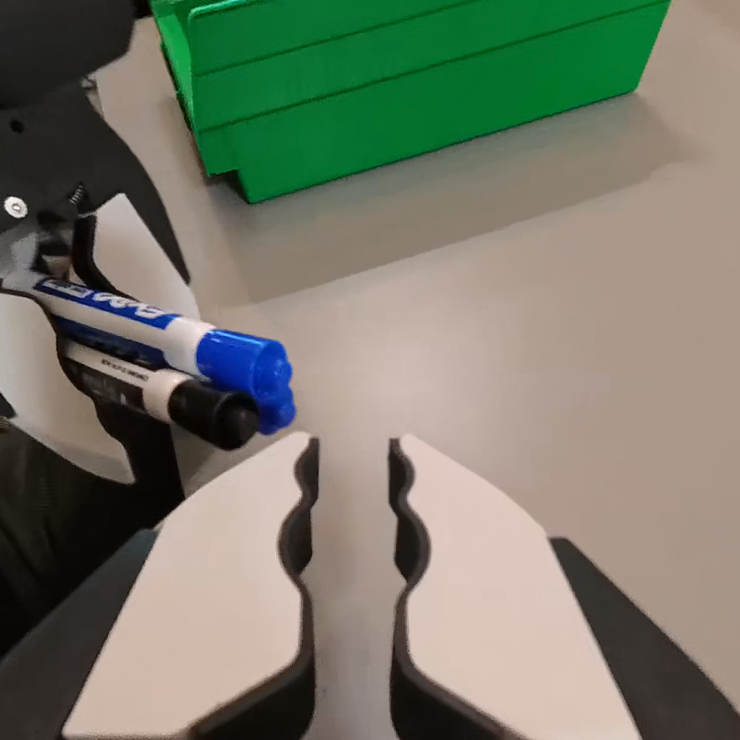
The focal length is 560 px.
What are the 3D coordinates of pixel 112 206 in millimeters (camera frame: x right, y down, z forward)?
(-91, -54, 208)

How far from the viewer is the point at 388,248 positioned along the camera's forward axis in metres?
0.33

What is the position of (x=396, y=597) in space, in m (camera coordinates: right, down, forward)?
(0.009, 0.085, 0.191)

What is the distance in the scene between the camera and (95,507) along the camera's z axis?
0.30 metres

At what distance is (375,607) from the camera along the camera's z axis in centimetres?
18.9

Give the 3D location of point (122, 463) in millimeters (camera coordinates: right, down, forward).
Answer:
(-99, 40, 215)

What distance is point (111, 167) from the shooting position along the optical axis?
0.680 ft

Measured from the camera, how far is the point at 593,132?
386mm

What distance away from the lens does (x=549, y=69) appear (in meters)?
0.37

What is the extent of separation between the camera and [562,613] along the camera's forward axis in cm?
7.7

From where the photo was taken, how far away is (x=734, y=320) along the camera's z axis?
0.27 meters

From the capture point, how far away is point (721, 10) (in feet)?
1.56
